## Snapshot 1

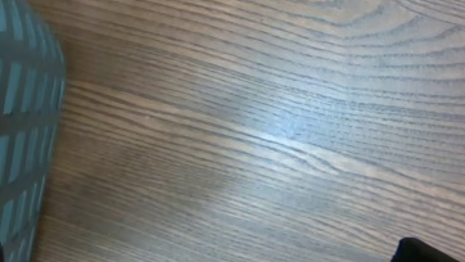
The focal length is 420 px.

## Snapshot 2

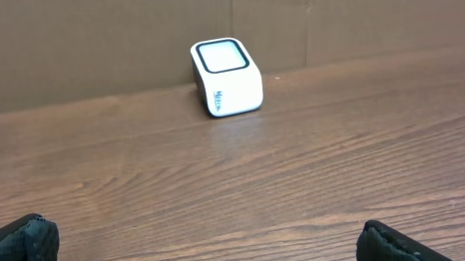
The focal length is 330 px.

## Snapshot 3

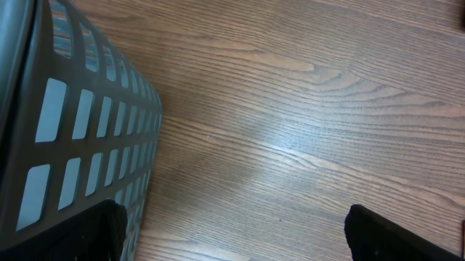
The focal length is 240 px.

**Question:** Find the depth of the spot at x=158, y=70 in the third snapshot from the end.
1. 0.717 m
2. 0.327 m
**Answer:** 2. 0.327 m

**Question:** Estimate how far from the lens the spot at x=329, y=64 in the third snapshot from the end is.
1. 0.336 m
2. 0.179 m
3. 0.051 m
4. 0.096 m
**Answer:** 1. 0.336 m

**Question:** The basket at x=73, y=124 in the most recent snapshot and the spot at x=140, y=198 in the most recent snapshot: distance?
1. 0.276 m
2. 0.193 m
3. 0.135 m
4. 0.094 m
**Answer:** 2. 0.193 m

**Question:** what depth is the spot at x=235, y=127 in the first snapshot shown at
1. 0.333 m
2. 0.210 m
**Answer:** 1. 0.333 m

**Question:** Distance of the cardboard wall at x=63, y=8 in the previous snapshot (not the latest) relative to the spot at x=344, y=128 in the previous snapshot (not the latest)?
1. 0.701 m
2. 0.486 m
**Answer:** 2. 0.486 m

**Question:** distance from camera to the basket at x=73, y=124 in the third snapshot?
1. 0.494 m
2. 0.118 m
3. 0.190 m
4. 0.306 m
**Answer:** 2. 0.118 m

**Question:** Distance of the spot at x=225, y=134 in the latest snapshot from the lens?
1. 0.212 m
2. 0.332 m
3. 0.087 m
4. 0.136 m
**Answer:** 2. 0.332 m

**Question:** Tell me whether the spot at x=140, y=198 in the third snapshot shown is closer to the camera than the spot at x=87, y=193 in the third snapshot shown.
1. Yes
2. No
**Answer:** 2. No

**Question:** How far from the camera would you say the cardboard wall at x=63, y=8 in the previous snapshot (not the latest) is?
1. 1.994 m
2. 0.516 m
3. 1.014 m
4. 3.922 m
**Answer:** 2. 0.516 m

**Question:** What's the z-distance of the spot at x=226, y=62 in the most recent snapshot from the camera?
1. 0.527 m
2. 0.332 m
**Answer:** 2. 0.332 m

